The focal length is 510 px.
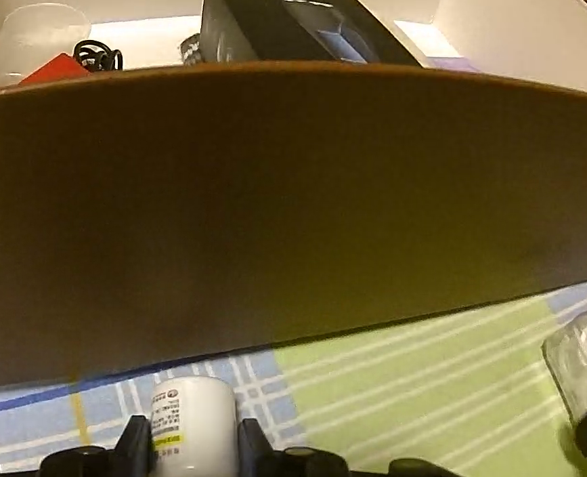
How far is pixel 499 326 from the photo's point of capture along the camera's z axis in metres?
0.219

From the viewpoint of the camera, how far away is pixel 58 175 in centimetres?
8.7

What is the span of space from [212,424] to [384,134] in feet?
0.297

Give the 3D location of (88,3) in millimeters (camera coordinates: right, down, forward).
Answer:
(-122, -156, 281)

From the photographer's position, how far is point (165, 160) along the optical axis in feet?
0.308

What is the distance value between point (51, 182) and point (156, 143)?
0.022 metres

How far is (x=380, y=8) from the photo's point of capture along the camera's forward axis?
360 millimetres

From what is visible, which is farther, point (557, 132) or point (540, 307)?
point (540, 307)

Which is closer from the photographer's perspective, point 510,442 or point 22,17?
point 510,442

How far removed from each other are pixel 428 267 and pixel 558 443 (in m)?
0.108

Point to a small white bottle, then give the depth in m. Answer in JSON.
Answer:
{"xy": [193, 425], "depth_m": 0.133}

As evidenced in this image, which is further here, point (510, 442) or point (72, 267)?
point (510, 442)

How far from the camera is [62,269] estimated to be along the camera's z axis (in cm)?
10.9

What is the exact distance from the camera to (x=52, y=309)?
4.76 inches

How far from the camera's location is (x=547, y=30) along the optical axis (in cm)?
27.8

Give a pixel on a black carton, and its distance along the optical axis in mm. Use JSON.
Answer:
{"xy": [298, 22], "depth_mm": 210}

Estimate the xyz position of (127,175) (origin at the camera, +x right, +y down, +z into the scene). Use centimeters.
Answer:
(-3.1, -1.3, 9.3)

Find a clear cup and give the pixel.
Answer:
(41,29)

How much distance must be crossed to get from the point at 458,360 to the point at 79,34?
0.281m

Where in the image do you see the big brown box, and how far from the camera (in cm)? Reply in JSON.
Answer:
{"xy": [210, 215], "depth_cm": 11.2}

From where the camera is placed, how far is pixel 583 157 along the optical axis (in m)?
0.141
